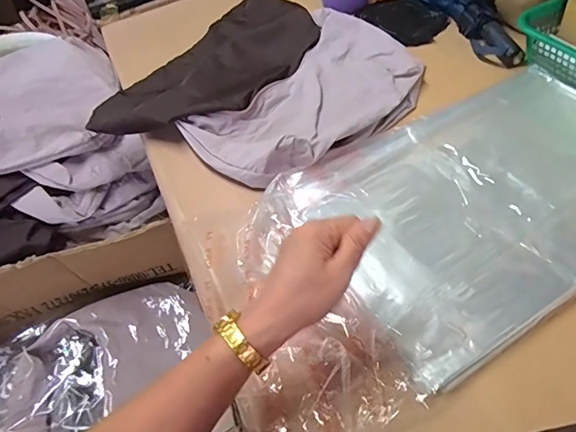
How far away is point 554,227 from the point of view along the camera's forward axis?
46.7 centimetres

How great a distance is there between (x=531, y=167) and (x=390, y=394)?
0.319m

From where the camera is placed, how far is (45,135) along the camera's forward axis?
0.837 m

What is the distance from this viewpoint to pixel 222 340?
1.154 feet

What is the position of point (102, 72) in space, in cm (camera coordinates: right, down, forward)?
(-37.1, -29.1, 90.7)

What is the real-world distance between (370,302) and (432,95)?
37.9 cm

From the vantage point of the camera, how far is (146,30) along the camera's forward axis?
42.89 inches

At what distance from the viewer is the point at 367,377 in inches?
16.26

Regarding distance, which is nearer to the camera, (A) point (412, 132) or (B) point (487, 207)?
(B) point (487, 207)

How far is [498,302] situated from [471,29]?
0.525 m

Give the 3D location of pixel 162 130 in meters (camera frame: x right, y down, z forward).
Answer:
(-0.182, -0.126, 0.661)

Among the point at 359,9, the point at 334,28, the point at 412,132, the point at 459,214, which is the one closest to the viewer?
the point at 459,214

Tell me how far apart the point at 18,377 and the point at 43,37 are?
70.8 centimetres

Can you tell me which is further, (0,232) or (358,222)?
(0,232)

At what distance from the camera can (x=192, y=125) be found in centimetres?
64.3

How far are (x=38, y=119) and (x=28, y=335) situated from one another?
387 mm

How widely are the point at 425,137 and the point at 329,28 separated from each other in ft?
1.052

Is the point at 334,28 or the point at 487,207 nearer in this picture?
the point at 487,207

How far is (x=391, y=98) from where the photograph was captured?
2.085 feet

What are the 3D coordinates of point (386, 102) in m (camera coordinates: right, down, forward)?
(0.143, -0.163, 0.624)

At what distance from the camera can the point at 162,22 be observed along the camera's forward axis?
110.5 cm

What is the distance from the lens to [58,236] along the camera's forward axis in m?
0.819

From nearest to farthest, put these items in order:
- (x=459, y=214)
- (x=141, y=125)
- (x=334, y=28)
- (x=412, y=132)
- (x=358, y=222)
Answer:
(x=358, y=222) < (x=459, y=214) < (x=412, y=132) < (x=141, y=125) < (x=334, y=28)
